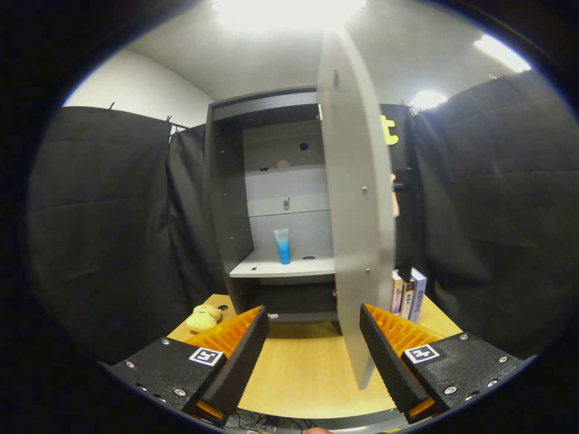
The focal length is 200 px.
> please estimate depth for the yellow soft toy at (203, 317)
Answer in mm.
~634 mm
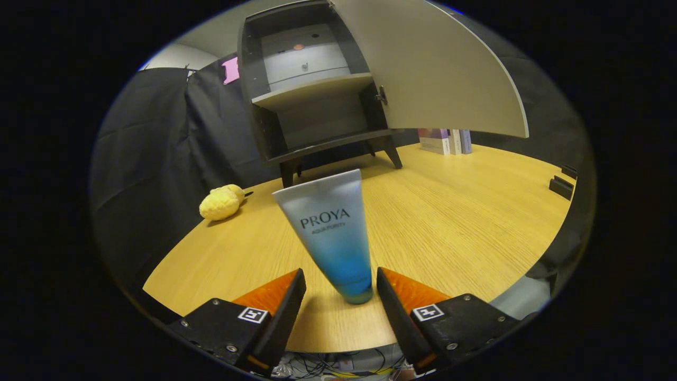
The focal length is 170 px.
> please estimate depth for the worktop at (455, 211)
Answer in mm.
~225 mm
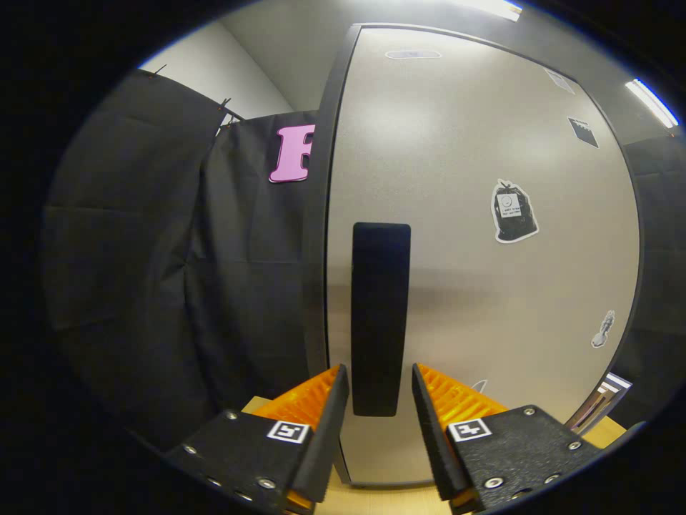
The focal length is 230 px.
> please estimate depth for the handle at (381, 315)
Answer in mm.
~137 mm
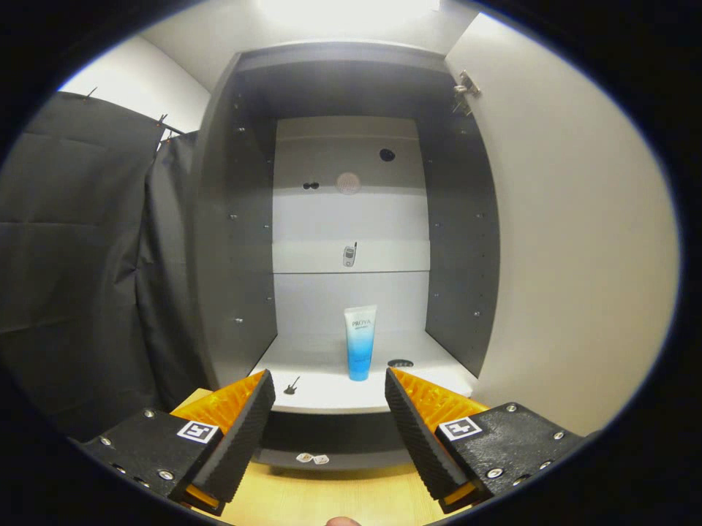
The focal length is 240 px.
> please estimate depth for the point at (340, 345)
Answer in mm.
~453 mm
